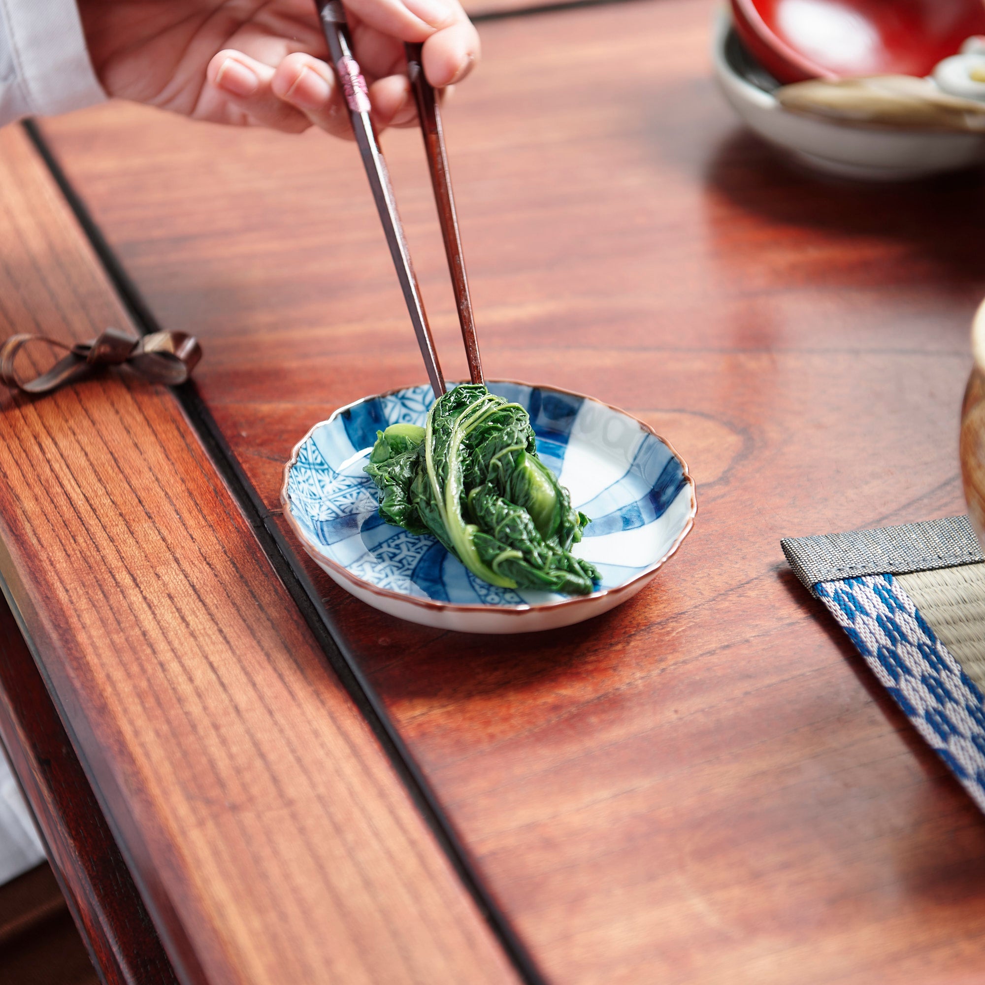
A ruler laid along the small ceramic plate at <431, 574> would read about twelve centimetres.
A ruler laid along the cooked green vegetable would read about seven centimetres.
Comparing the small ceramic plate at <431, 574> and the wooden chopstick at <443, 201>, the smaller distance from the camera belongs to the small ceramic plate.
